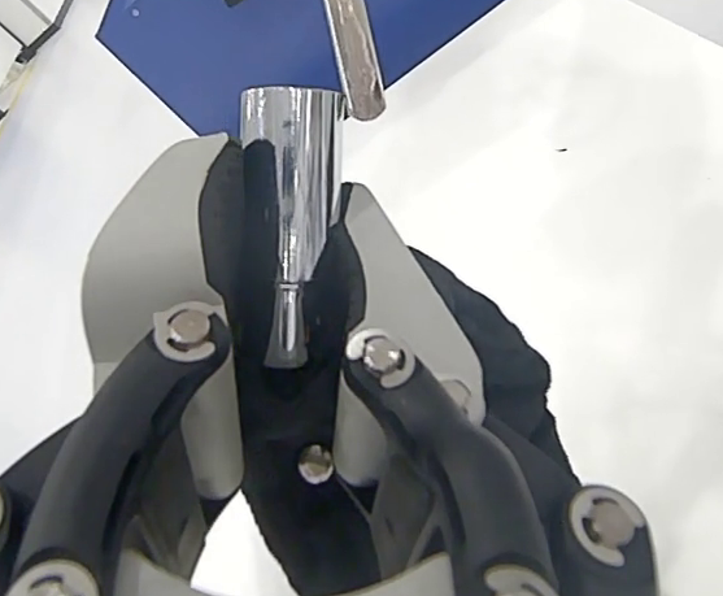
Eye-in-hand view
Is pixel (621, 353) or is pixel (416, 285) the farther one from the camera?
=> Pixel (621, 353)
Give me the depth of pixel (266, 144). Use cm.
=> 11.8 cm
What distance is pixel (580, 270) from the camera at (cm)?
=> 38.7 cm
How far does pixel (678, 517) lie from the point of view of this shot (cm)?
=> 29.7 cm
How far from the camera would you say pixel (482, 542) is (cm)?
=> 7.4 cm
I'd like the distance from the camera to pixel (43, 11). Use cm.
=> 541.9 cm
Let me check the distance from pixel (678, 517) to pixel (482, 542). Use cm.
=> 26.3 cm
